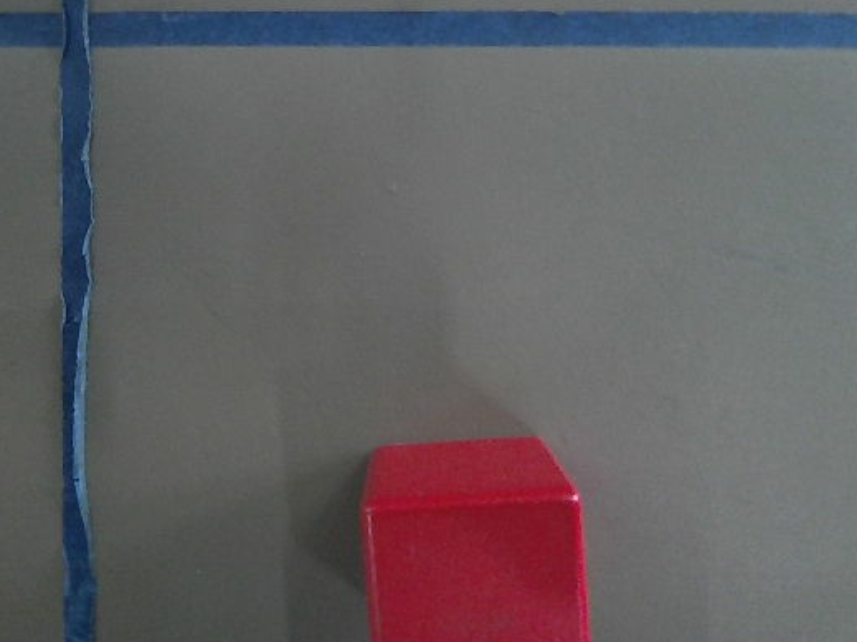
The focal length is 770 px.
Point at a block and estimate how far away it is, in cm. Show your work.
Location: (476, 545)
Edges: (366, 558), (585, 547)
Span in pixels = √((585 − 366)² + (558 − 547)²) = 219 px
Physical span ≈ 4.8 cm
Distance from the camera = focal length × physical span ÷ span in pixels = 770 × 4.8 ÷ 219 = 16.9 cm
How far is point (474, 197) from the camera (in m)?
0.219
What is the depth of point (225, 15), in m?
0.217
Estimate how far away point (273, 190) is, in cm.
21.9
